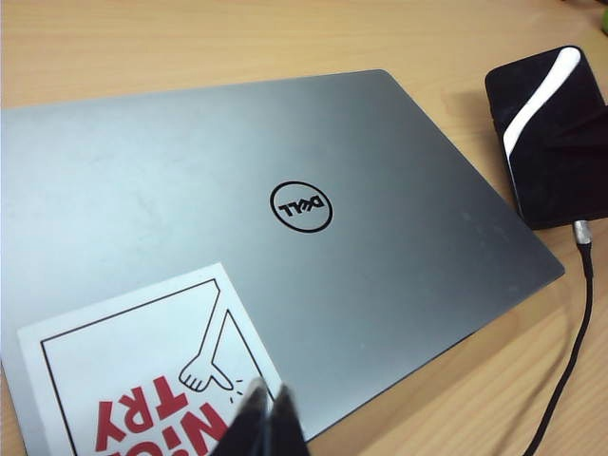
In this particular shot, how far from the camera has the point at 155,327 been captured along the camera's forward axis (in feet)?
0.641

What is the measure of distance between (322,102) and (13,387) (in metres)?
0.263

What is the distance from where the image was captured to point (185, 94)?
292 mm

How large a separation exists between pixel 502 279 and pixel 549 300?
58mm

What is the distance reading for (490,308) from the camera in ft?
0.876

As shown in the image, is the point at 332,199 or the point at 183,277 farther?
the point at 332,199

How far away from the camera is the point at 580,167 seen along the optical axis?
1.096 ft

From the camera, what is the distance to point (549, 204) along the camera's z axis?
0.335 metres

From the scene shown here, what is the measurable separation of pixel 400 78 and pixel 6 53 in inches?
13.05

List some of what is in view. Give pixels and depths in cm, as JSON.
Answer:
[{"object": "phone", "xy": [551, 142], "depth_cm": 35.0}]

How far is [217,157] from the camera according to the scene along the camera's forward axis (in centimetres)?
26.7

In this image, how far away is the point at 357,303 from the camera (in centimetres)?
23.7

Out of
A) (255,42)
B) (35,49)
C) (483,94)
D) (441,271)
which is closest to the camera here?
(441,271)

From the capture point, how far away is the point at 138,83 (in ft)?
1.036

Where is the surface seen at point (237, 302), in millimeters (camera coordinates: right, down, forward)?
(-37, 37, 215)

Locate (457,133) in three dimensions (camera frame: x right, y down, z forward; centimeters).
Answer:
(13.7, -9.0, 40.8)

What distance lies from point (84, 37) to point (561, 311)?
1.333 ft

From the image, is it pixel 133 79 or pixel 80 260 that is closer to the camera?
pixel 80 260
